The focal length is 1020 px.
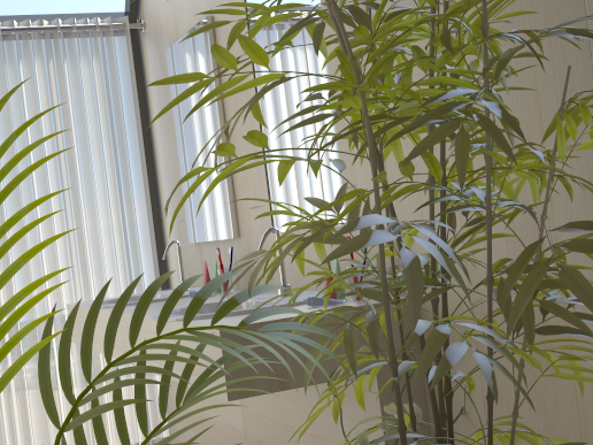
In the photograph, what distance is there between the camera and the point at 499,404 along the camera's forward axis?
232cm

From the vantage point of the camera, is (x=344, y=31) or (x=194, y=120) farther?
(x=194, y=120)

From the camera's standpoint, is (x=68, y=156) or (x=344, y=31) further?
(x=68, y=156)

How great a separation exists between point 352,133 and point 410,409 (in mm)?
418

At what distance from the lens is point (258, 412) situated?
355 cm

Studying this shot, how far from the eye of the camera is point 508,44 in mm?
2116

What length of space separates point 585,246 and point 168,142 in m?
3.76

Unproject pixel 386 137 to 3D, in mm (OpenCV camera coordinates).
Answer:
(149, -140, 1673)

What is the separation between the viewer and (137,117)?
4.93 metres

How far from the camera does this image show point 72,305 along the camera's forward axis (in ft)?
14.9

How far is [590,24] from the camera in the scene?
187 cm

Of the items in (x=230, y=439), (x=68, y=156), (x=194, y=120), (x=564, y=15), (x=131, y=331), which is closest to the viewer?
(x=131, y=331)

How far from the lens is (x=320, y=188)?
316 cm

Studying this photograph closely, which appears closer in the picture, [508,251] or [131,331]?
[131,331]

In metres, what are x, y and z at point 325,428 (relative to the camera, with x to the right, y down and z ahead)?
(0.09, 0.60, 2.97)

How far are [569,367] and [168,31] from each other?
141 inches

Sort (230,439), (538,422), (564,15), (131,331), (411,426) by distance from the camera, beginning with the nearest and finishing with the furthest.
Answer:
(131,331), (411,426), (564,15), (538,422), (230,439)

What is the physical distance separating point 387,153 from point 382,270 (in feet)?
1.80

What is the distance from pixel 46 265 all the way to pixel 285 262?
5.61 ft

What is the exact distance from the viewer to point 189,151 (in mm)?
4391

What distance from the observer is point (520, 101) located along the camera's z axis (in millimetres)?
2102

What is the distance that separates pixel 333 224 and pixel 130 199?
145 inches

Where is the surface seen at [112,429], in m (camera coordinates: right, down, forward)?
(-0.87, 0.98, 4.86)
